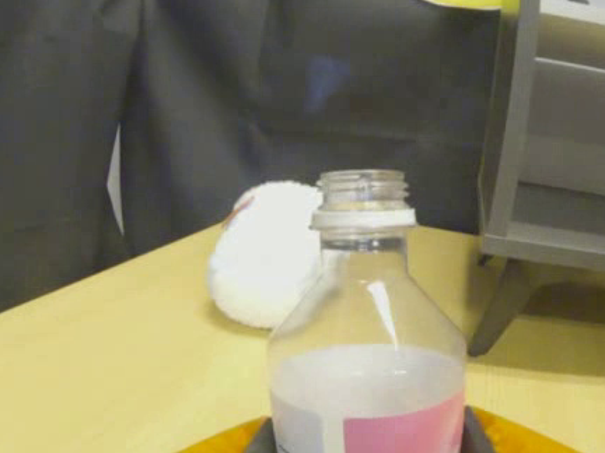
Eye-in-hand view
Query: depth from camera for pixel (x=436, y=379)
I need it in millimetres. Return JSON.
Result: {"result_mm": 106}
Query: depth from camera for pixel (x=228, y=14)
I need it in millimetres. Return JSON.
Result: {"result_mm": 856}
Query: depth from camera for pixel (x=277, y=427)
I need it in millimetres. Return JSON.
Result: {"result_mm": 119}
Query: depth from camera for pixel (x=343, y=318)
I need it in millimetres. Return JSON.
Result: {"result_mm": 115}
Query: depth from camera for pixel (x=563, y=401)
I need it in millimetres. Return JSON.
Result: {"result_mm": 301}
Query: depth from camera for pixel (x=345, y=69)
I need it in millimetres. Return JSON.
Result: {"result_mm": 826}
